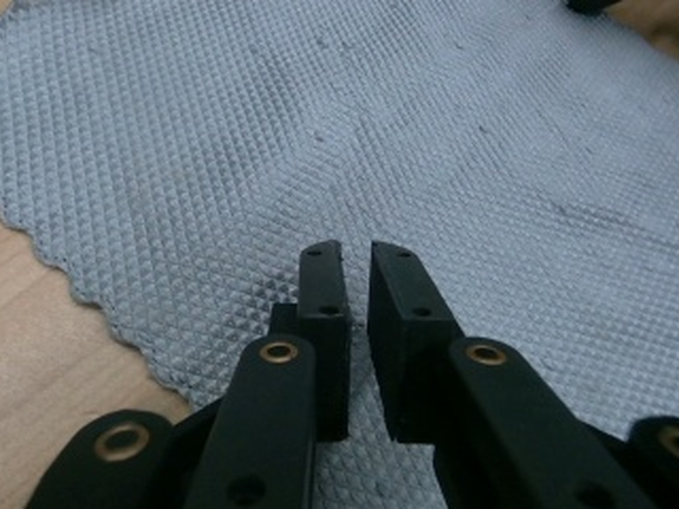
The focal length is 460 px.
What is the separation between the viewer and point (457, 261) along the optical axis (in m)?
0.133

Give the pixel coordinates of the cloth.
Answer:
(391, 136)

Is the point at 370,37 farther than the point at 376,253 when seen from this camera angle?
Yes

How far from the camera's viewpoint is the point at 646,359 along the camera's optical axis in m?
0.132

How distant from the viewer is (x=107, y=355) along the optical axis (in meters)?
0.087

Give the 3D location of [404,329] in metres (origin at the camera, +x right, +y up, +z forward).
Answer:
(0.010, -0.012, 0.072)

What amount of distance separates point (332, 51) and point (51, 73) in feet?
0.306

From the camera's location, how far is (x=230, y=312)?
0.097 metres

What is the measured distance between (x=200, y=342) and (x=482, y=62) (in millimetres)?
164

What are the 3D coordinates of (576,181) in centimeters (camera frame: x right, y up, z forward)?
(8.6, 2.7, 17.3)

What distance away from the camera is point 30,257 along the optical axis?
0.090m

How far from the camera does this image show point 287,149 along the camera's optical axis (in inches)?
5.23

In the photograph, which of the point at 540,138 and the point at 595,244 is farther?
the point at 540,138

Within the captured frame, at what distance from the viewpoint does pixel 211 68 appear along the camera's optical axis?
0.462 ft

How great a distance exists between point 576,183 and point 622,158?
32 mm

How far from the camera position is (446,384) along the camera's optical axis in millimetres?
69

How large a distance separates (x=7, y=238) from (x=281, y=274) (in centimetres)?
5.8

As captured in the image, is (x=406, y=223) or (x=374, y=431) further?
(x=406, y=223)
